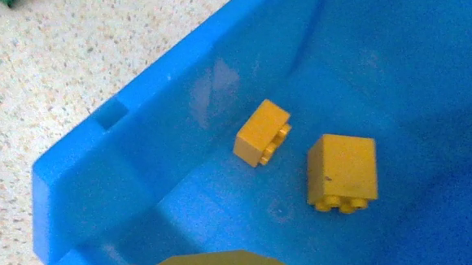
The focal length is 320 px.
Give an estimate of the distance between the yellow brick at x=266, y=128 and the blue tray at x=364, y=54. Report lengths in centimeters. 8.5 cm
Tell me the distance from the camera to the yellow brick at x=266, y=128. Report lengths in centimeters. 19.8 cm
What is the longest measurement of the yellow brick at x=266, y=128? Report lengths in centimeters. 4.1 cm
